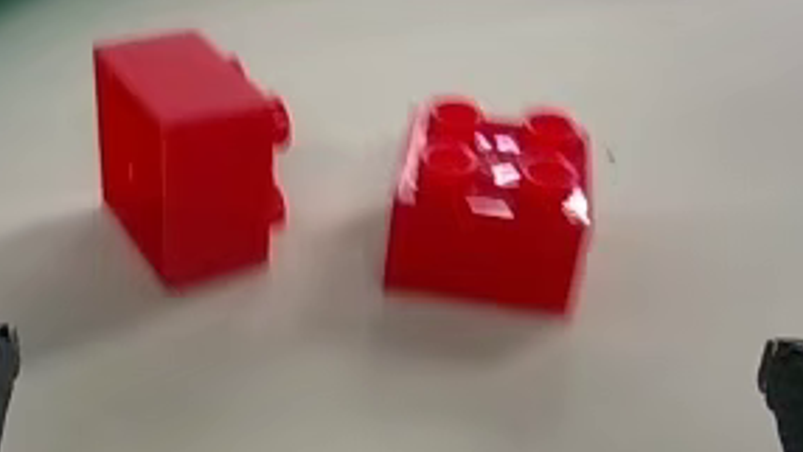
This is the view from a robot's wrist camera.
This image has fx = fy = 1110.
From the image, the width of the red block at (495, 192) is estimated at 1.2 inches.
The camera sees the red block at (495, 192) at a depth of 7.0 inches.
